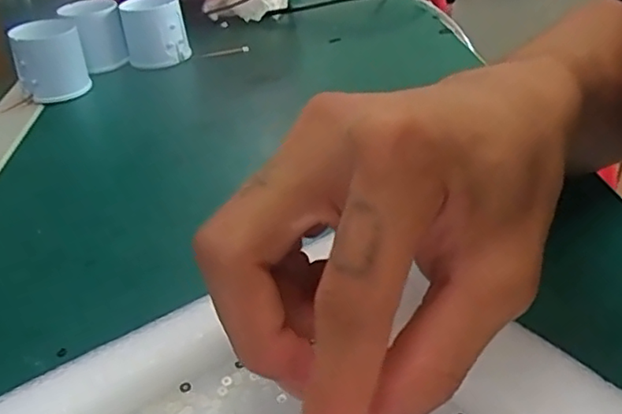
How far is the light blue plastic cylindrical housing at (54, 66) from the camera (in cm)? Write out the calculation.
Edge pixels: (39, 19), (62, 102)
Physical size ≈ 6.8 cm
Size in pixels = sqrt((62 - 39)^2 + (102 - 19)^2) = 86 px
Focal length ≈ 610 px
Depth = focal length * physical size / size in pixels = 610 * 6.8 / 86 = 48.2 cm
